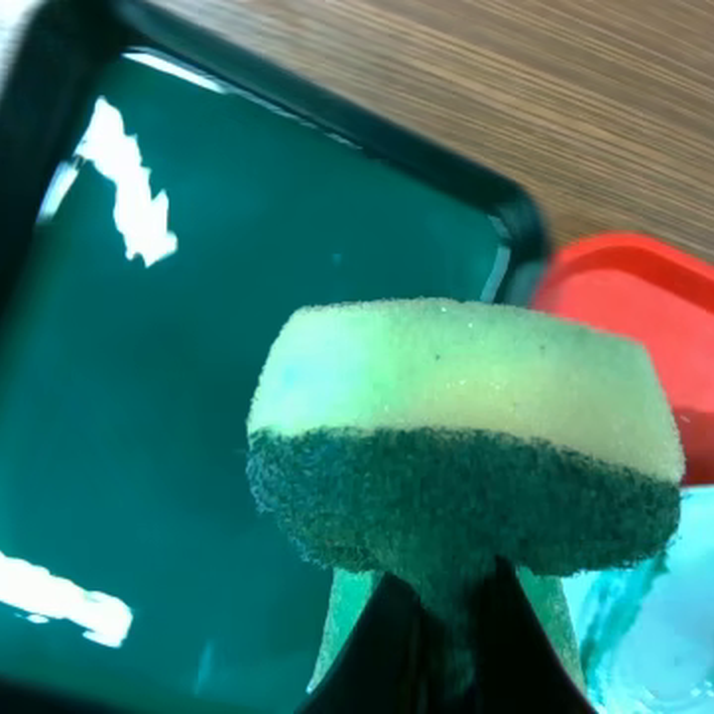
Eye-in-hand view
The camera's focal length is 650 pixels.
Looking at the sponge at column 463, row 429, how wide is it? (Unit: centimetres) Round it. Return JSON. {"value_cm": 4}
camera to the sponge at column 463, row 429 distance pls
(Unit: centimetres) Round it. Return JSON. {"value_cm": 8}
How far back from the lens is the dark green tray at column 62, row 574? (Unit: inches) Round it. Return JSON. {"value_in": 10}
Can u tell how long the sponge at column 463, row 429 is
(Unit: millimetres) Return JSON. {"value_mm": 58}
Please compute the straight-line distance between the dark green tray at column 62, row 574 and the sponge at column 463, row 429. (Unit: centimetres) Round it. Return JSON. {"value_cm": 25}
